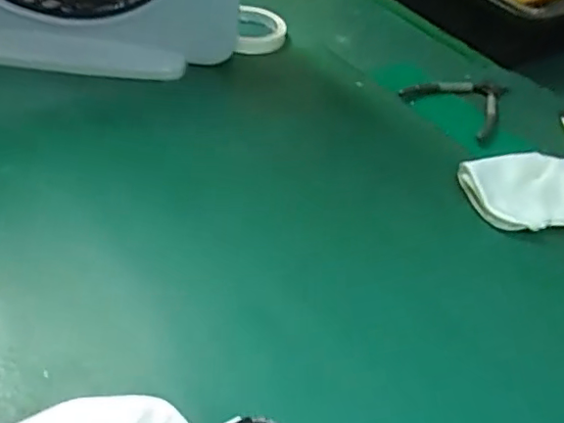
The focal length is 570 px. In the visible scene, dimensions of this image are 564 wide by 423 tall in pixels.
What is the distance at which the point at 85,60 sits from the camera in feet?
2.023

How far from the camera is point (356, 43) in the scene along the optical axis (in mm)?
753

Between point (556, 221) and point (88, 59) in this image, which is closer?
point (556, 221)

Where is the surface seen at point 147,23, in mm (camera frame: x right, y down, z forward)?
(-143, -201, 605)

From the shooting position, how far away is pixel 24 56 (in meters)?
0.606

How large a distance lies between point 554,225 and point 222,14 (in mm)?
404

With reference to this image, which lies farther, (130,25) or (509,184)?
(130,25)

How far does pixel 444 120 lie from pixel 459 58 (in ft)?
0.481

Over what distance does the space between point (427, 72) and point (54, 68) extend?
0.441 m

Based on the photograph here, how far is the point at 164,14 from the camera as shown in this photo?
605 mm

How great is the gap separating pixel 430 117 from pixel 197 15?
281 mm

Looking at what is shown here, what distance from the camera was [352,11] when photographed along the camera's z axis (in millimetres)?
841

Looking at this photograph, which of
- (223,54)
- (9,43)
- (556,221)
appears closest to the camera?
(556,221)

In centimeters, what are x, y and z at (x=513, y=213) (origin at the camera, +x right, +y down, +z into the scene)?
(20.5, 0.2, 50.6)

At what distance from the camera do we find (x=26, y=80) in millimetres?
605

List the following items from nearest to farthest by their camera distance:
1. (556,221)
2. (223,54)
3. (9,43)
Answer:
1. (556,221)
2. (9,43)
3. (223,54)

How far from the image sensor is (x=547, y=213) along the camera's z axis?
1.673 feet

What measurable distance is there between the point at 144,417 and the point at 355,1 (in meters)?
0.740

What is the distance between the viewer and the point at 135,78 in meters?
0.620

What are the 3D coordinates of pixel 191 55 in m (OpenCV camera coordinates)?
(-0.106, -0.182, 0.663)

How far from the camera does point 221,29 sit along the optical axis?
0.647 meters

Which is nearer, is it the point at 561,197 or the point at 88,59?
the point at 561,197

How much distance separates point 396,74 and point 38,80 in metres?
0.413
